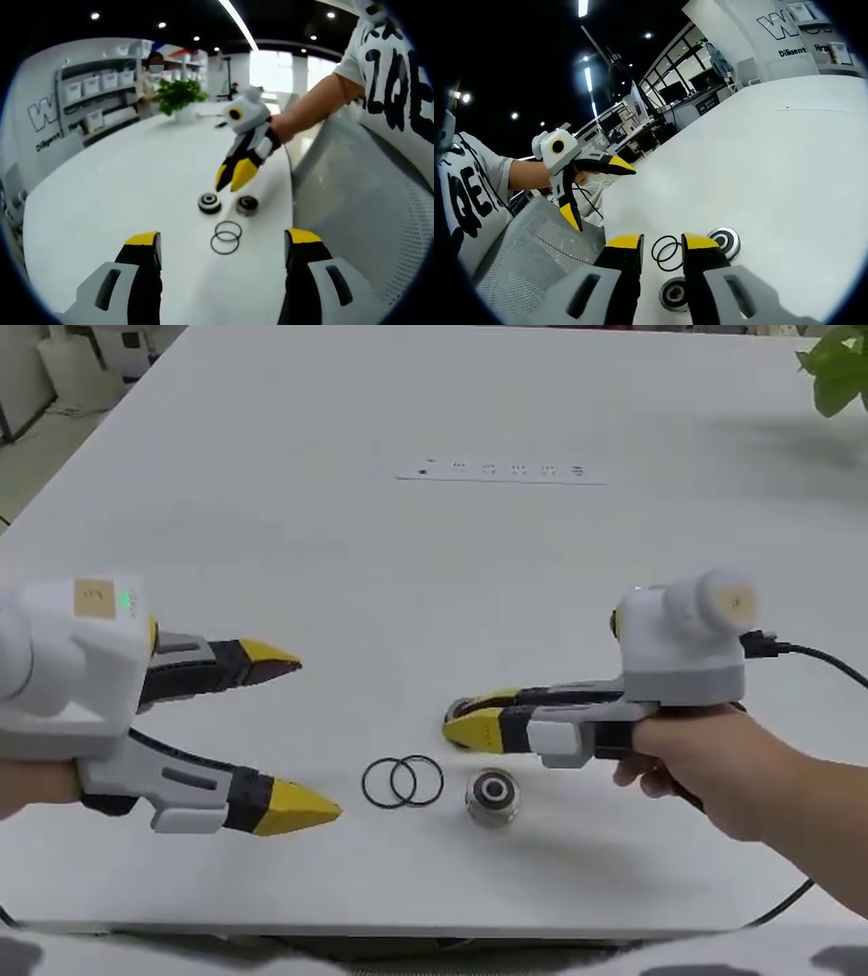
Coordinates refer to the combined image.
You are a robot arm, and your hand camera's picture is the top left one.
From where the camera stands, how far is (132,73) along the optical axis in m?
1.663

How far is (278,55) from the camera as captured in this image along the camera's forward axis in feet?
11.436

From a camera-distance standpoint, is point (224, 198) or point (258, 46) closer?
point (224, 198)

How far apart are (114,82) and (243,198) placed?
2.415 meters

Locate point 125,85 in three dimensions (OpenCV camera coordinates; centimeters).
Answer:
(-148.7, -126.0, 163.3)

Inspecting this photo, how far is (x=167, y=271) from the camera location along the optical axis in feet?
0.510

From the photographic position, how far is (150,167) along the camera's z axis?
41.1 centimetres

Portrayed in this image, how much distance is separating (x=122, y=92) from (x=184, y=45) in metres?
2.418

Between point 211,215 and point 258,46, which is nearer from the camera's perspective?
point 211,215

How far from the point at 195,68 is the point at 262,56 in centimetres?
235.2

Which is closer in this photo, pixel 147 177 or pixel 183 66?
pixel 147 177

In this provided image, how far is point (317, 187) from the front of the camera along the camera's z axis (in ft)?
0.848

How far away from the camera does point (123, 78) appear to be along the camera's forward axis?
1.560 metres

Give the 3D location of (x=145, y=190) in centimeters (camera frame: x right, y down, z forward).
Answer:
(-18.5, 5.9, 31.7)

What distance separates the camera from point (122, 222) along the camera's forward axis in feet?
0.740

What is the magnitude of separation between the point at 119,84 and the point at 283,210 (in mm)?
2529

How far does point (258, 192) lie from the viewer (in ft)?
0.985
